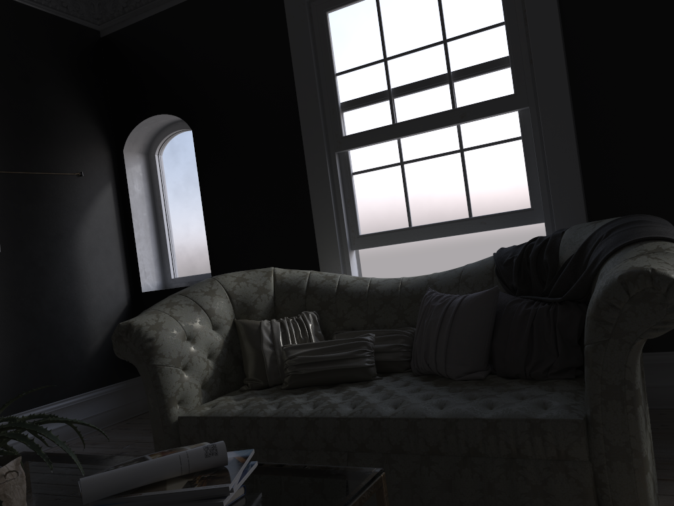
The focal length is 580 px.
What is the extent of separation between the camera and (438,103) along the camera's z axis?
3.88 metres

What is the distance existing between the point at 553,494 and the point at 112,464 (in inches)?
60.9

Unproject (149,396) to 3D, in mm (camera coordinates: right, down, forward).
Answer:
(-996, 697, 3092)

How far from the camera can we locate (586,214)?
3483 mm

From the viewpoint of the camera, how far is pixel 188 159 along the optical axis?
544 centimetres

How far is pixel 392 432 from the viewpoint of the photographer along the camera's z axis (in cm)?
245

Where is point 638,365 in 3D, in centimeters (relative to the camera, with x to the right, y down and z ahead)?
(104, 35, 202)

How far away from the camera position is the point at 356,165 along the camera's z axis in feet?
13.9

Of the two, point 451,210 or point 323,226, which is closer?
point 451,210

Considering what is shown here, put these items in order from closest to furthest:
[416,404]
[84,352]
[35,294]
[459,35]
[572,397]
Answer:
[572,397]
[416,404]
[459,35]
[35,294]
[84,352]

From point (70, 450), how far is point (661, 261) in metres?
1.94

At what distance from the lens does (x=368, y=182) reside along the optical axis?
4210 millimetres

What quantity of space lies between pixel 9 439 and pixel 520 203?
3.20 meters

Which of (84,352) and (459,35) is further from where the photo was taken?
(84,352)

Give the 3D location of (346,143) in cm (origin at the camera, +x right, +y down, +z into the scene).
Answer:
(7, -87, 418)

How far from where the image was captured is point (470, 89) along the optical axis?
378cm

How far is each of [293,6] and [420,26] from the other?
3.29ft

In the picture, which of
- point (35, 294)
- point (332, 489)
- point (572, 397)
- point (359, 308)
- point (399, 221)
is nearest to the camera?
point (332, 489)

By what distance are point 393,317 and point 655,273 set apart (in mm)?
1701

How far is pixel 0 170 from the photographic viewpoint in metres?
4.38

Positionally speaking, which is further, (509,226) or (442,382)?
(509,226)

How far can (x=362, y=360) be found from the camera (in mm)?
3124

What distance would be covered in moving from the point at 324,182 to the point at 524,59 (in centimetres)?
156
